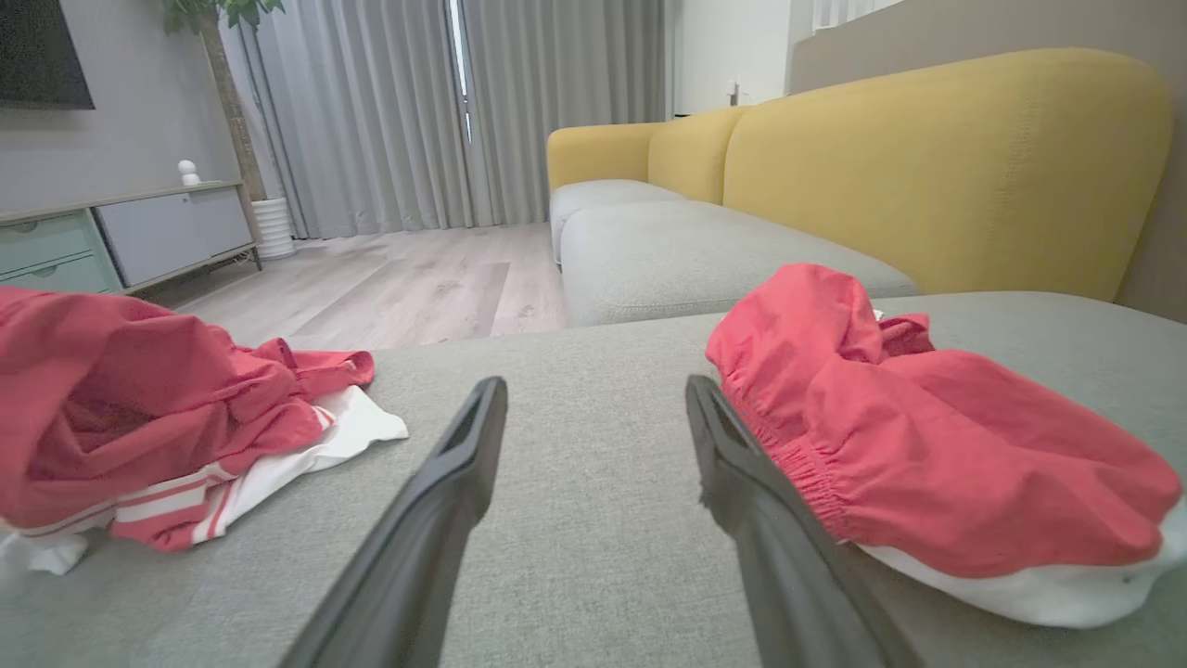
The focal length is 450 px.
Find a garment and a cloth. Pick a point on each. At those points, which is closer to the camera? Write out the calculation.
Garment: pixel (146, 409), depth ≈ 24.8 cm
Cloth: pixel (953, 469), depth ≈ 17.9 cm
Depths: 17.9 < 24.8
Closer to the camera: cloth
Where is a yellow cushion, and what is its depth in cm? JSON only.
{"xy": [686, 163], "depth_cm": 198.3}
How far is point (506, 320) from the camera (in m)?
1.610
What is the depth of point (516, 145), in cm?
343.1
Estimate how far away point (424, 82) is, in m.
3.201
